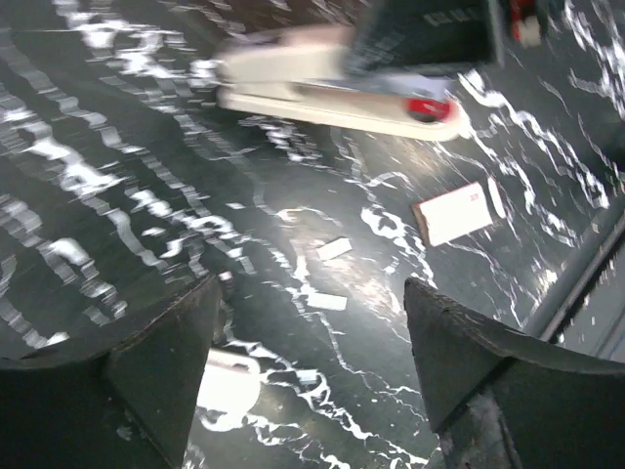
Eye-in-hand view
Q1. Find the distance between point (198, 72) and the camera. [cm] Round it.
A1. 32 cm

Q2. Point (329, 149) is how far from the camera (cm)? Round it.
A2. 34 cm

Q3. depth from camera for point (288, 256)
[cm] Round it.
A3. 33 cm

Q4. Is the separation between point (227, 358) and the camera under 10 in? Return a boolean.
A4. false

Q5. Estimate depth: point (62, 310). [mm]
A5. 292 mm

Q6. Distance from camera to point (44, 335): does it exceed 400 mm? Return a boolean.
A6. false

